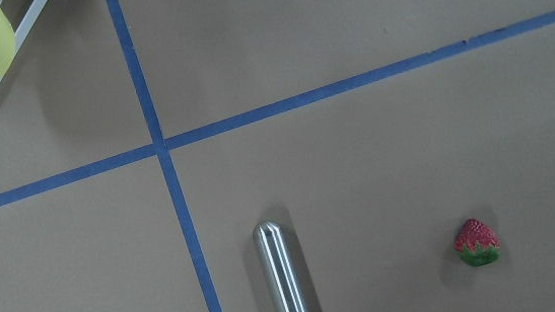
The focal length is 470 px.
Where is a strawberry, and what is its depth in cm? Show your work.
Position in the image: (477, 245)
Endpoints: (467, 264), (489, 226)
Span in pixels = sqrt((489 - 467)**2 + (264 - 226)**2) = 44 px
Actual span ~ 3.3 cm
Distance from the camera = focal length * actual span / span in pixels = 470 * 3.3 / 44 = 35.2 cm
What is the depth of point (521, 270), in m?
0.381
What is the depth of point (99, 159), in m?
0.382
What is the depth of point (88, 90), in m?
0.384
